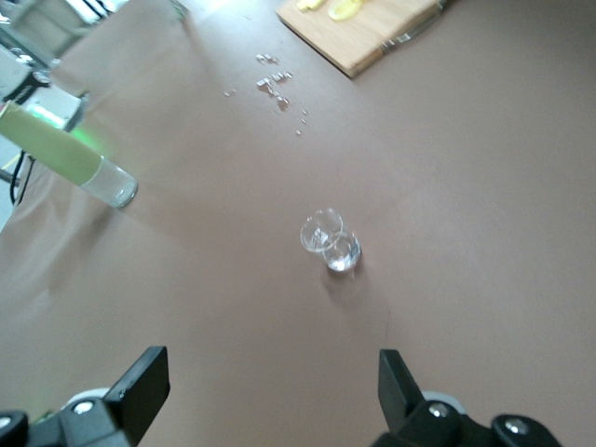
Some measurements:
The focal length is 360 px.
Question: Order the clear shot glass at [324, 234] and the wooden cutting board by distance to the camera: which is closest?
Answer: clear shot glass

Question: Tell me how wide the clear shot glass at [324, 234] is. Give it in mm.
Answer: 47

